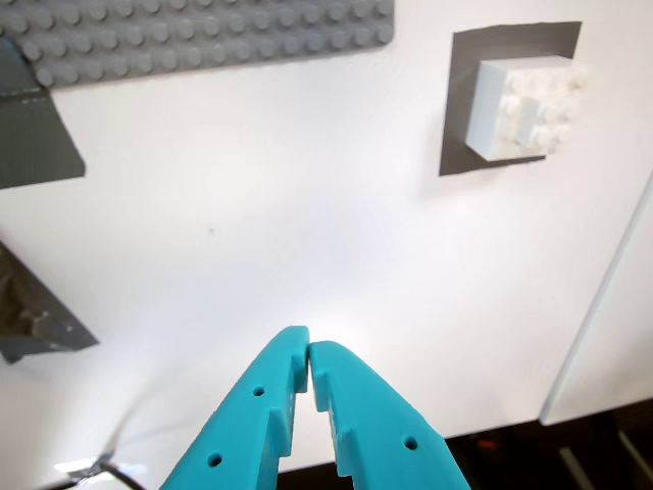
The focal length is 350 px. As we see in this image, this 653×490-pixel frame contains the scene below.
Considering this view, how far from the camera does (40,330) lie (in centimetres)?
16.8

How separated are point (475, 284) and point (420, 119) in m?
0.10

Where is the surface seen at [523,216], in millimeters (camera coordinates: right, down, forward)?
(93, -12, 172)

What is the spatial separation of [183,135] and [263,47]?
42mm

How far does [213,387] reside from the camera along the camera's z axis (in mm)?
212

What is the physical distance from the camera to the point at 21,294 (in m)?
0.16

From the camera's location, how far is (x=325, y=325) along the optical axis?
0.20 metres

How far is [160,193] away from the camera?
0.14m

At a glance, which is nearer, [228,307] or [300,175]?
[300,175]

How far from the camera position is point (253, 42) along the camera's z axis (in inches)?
4.32

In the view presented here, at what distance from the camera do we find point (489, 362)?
0.791ft

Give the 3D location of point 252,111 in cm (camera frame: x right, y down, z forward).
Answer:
(-2.7, -4.6, 12.5)

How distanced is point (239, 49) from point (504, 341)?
0.22 m

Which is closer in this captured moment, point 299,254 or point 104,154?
point 104,154

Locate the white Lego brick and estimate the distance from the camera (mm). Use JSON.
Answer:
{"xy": [522, 105], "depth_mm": 119}

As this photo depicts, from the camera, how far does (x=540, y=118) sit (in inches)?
4.53

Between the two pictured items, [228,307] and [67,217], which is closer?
[67,217]
